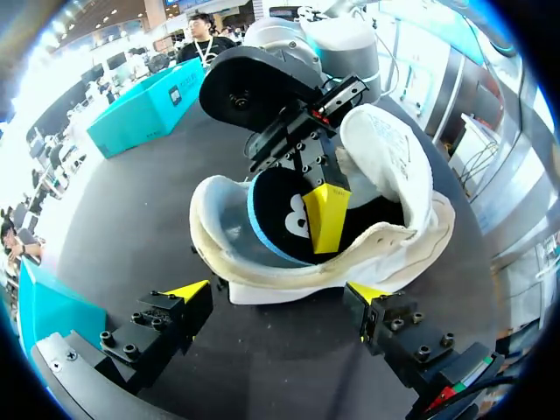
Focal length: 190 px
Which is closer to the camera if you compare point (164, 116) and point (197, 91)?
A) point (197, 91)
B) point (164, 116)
B)

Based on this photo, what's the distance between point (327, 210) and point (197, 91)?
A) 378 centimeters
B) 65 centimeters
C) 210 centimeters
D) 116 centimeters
B)

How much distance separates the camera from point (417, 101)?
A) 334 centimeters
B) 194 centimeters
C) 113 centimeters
B)

